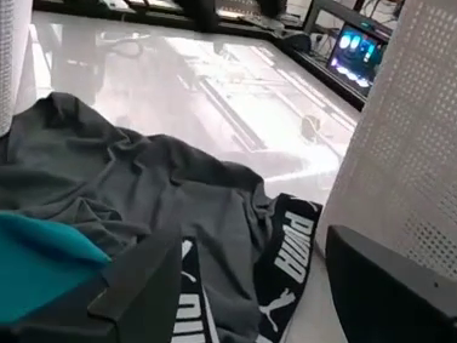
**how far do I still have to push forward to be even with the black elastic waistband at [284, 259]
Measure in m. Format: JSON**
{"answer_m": 0.148}

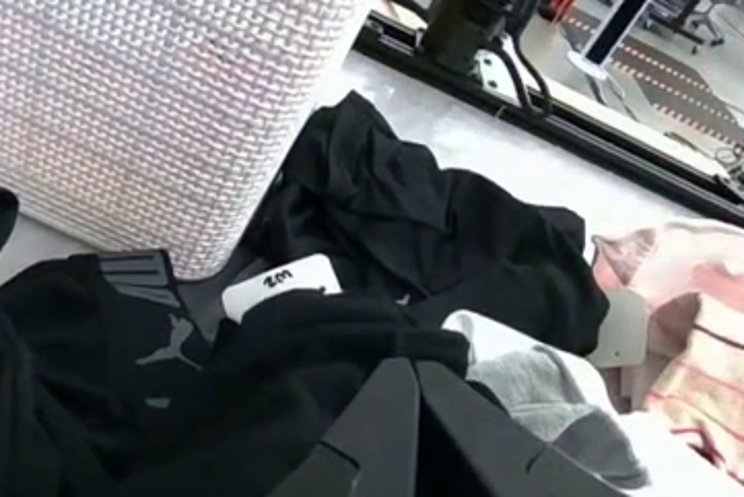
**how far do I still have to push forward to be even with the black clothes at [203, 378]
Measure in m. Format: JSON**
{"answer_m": 0.086}

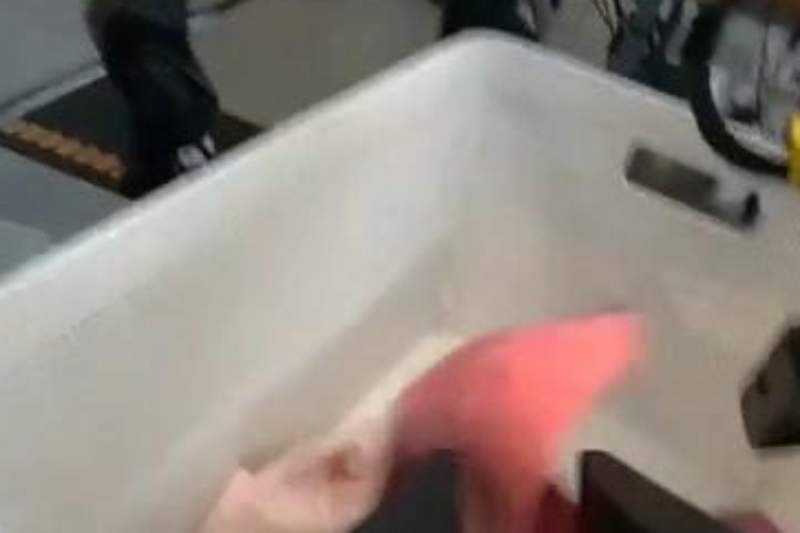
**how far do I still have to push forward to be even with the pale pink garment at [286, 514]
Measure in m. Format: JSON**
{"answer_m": 0.197}

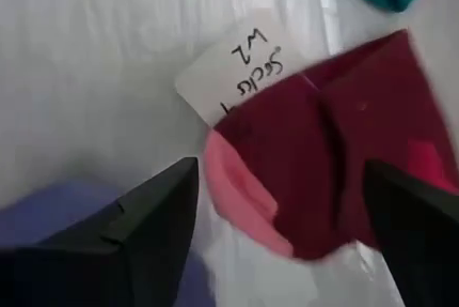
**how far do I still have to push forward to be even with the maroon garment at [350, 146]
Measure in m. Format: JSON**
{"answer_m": 0.034}

